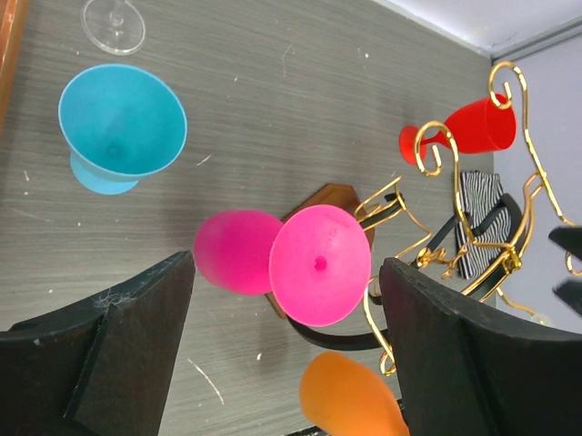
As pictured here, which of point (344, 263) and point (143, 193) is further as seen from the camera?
point (143, 193)

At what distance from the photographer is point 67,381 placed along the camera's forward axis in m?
0.065

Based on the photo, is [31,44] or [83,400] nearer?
[83,400]

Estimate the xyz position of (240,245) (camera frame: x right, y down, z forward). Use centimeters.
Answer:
(-4.1, 2.1, 28.8)

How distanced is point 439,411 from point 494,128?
0.568 metres

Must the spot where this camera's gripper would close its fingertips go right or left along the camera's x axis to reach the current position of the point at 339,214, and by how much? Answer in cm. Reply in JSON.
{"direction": "right", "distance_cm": 3.3}

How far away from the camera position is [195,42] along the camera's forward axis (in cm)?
45.4

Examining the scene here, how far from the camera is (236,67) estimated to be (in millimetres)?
484

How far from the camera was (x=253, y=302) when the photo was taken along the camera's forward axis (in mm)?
480

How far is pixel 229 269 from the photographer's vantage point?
0.291m

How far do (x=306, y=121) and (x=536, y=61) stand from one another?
62.3cm

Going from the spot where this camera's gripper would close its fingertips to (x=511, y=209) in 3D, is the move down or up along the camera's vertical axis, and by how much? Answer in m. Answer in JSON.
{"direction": "up", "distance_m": 0.027}

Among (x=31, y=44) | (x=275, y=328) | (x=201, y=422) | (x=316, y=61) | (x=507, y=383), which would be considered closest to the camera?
(x=507, y=383)

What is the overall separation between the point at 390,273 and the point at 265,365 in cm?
40.2

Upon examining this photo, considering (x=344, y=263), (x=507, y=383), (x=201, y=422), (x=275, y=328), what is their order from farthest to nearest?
1. (x=275, y=328)
2. (x=201, y=422)
3. (x=344, y=263)
4. (x=507, y=383)

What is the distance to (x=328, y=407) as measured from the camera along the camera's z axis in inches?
14.33

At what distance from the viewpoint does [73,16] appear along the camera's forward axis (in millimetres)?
384

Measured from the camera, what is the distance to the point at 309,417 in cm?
39.2

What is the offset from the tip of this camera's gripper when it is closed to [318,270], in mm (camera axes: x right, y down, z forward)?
(20, 15, 77)

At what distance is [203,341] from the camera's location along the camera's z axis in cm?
44.2

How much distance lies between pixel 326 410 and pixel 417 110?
551 mm

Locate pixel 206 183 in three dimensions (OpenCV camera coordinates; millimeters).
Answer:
(-108, -46, 454)

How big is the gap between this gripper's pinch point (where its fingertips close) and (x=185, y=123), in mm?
176

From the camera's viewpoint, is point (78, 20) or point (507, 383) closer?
point (507, 383)

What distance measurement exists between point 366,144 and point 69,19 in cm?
43.7

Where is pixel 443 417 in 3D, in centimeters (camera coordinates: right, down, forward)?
(3.8, 5.0, 8.8)

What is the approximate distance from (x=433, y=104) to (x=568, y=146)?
1.011 ft
